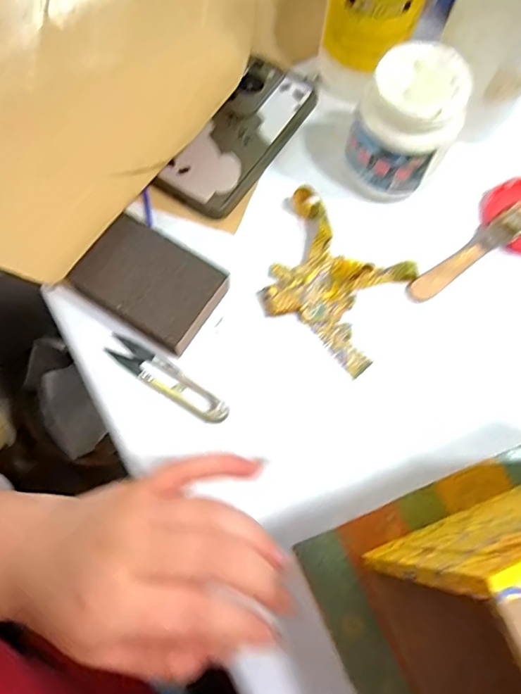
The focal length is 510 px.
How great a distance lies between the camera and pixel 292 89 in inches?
17.94

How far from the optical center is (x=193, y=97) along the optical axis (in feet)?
1.46

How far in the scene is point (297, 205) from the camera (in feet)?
1.38

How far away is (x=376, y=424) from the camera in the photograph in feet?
1.22

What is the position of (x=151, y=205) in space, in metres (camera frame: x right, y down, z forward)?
(-0.088, -0.114, 0.413)

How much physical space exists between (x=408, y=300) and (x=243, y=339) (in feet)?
0.44

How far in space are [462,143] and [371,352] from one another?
211mm

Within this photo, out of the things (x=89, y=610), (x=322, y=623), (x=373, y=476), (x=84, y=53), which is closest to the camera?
(x=89, y=610)

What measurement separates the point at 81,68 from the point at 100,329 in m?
0.22

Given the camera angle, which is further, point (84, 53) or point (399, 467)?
point (84, 53)

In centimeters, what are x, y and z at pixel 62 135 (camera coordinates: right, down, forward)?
(-16.9, -18.0, 43.7)

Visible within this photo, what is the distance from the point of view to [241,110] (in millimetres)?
441

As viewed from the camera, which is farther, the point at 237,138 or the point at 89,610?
the point at 237,138

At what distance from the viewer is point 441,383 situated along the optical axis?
38.6cm

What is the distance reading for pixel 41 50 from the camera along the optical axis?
415 millimetres

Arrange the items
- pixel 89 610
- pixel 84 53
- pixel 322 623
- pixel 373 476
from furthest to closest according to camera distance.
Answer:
pixel 84 53 → pixel 373 476 → pixel 322 623 → pixel 89 610

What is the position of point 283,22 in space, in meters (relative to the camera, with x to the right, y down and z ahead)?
(0.021, -0.294, 0.465)

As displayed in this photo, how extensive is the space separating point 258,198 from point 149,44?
0.15 metres

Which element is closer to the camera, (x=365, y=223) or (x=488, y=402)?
(x=488, y=402)

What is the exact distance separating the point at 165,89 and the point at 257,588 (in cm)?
39.8

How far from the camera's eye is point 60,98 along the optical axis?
1.396ft

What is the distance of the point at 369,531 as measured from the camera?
342mm

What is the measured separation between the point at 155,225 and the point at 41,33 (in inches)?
7.37
